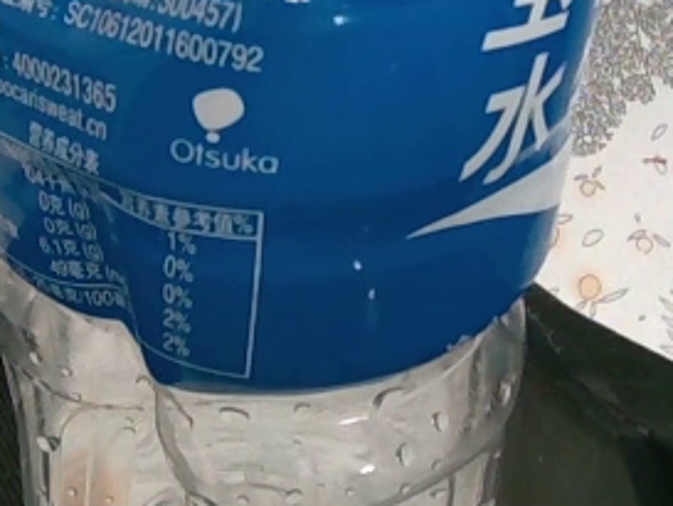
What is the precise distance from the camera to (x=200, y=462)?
0.282ft

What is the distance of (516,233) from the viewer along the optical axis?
81 millimetres

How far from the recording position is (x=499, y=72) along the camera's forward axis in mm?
68

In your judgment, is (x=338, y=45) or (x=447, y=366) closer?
(x=338, y=45)

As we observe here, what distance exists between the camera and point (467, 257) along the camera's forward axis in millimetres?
78

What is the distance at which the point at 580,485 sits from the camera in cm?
8.3

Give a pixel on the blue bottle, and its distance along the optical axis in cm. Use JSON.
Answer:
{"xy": [255, 28], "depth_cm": 6.1}

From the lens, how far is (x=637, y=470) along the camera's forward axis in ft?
0.23

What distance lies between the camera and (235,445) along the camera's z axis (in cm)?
8.4

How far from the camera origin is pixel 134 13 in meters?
0.06

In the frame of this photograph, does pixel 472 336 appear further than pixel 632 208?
No

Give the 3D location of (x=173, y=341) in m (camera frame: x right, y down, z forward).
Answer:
(-0.013, 0.007, 0.077)

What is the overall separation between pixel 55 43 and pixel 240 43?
1.5 cm

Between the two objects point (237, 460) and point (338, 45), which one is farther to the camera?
point (237, 460)

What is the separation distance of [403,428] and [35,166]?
38mm

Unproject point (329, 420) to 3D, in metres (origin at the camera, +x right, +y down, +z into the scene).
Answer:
(-0.001, 0.014, 0.083)

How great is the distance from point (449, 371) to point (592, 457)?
0.01 meters
